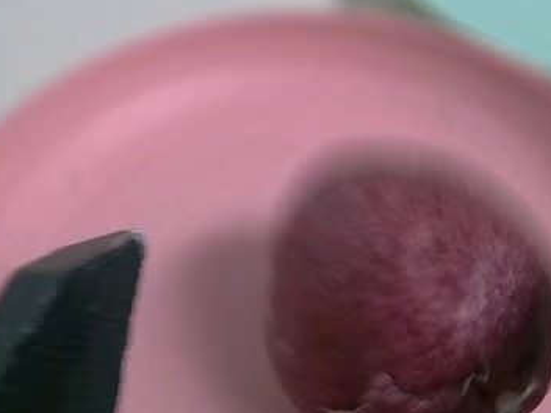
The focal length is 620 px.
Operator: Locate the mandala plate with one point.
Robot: I can't answer that: there isn't a mandala plate in the photo.
Operator: Find the purple fruit and give the pixel.
Robot: [415, 302]
Operator: I need the actual distance from the spot at pixel [409, 224] to the pink plate at pixel [58, 229], not the on-screen one. In cm, please.
Robot: 11.6 cm
